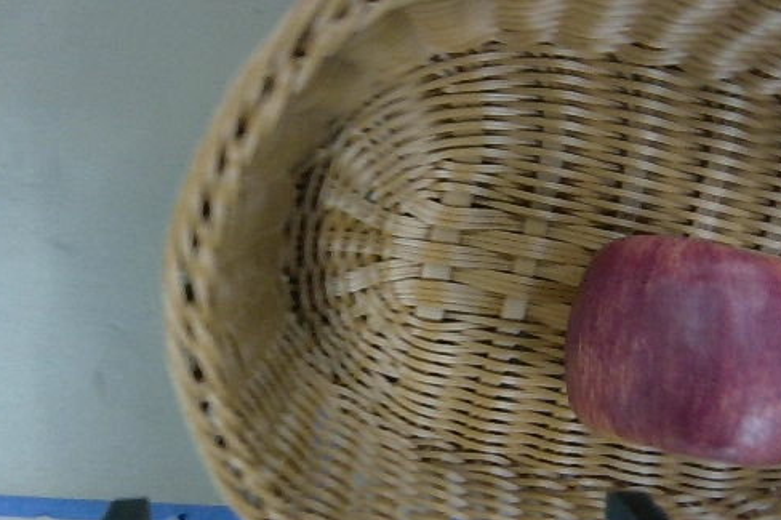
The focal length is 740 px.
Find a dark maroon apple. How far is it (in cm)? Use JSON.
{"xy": [690, 351], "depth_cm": 24.1}
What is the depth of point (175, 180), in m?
0.285
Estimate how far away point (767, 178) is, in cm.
29.4
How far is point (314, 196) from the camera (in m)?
0.287
